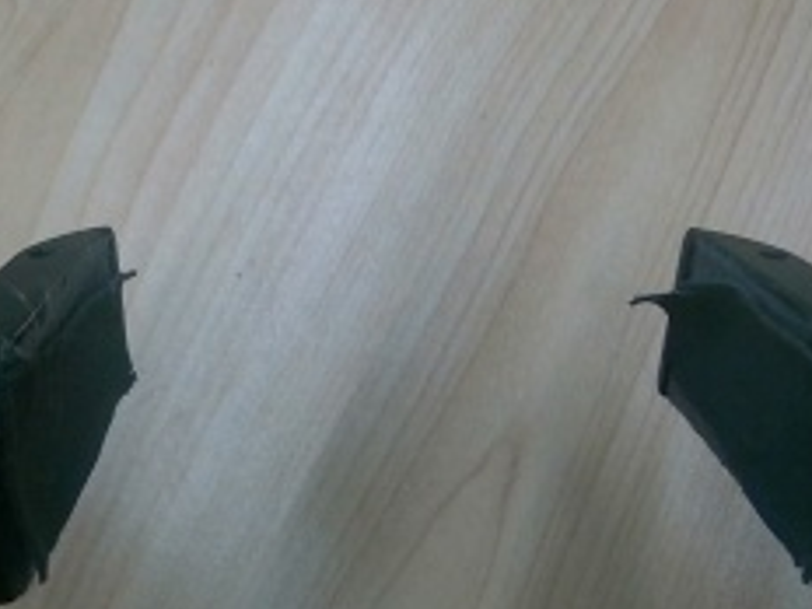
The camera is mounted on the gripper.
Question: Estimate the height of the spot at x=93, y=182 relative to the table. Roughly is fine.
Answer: Approximately 0.00 meters.

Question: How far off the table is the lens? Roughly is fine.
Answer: Approximately 0.13 meters.

